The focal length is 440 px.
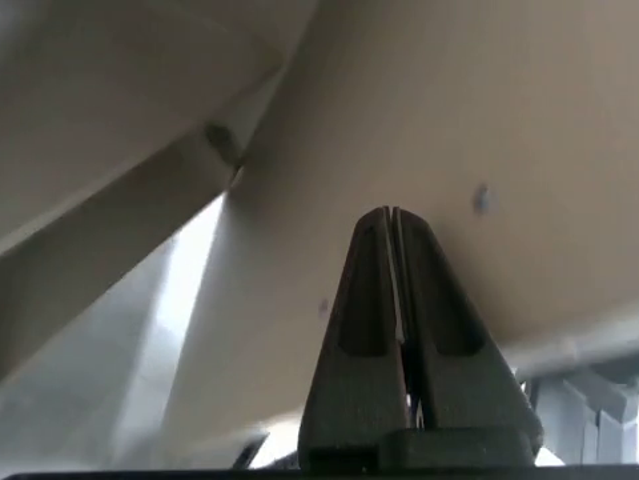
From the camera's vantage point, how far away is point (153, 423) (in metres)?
0.667

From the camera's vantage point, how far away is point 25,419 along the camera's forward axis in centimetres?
60.3

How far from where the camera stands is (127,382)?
671 mm

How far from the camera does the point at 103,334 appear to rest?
0.683 m

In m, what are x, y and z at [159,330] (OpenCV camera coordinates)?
(-0.257, 0.146, 0.720)

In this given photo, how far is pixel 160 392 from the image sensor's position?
68.9 cm

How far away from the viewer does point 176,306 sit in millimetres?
751

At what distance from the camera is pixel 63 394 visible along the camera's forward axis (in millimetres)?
631

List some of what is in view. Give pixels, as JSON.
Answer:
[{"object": "pale panel", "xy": [574, 147]}]

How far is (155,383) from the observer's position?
0.690m
